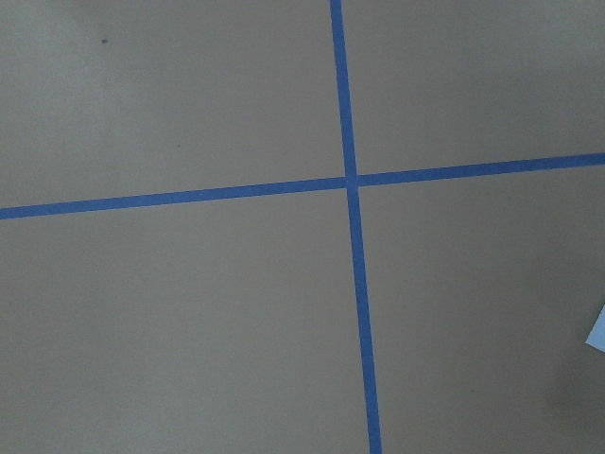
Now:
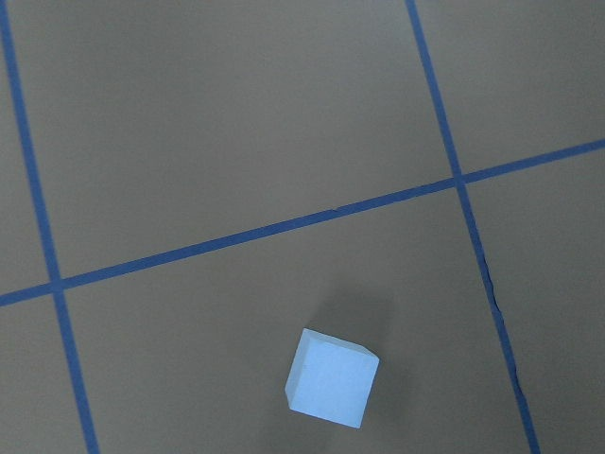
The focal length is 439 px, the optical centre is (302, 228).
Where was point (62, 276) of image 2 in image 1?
[359, 173]
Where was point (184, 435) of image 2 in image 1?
[463, 366]
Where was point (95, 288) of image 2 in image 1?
[391, 190]
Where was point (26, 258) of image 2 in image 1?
[327, 149]
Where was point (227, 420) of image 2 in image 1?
[513, 361]
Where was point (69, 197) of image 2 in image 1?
[377, 92]
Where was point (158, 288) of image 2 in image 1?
[457, 202]
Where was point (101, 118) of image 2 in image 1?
[421, 13]
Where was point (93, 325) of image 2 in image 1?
[383, 229]
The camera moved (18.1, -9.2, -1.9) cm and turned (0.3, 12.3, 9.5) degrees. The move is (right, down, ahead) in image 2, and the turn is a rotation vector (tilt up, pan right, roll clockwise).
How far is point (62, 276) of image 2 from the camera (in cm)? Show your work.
In image 1: (359, 173)
Lens distortion: small
Corrected for the turn = (359, 173) rotated by (-0.3, -12.3, -9.5) degrees = (255, 175)
Shift in x = 255 - 62 = 193 px
Pixels from centre = 255 - 302 = -47 px
Depth = (focal length · move right - pixels from centre · move ahead) / shift = (439 · 18.1 - (-47) · (-1.9)) / 193 = (7945.9 - 89.3) / 193 = 7856.6 / 193 = 40.7 cm
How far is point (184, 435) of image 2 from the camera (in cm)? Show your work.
In image 1: (463, 366)
Lens distortion: small
Corrected for the turn = (463, 366) rotated by (-0.3, -12.3, -9.5) degrees = (382, 341)
Shift in x = 382 - 184 = 198 px
Pixels from centre = 382 - 302 = 80 px
Depth = (focal length · move right - pixels from centre · move ahead) / shift = (439 · 18.1 - 80 · (-1.9)) / 198 = (7945.9 - (-152)) / 198 = 8097.9 / 198 = 40.9 cm
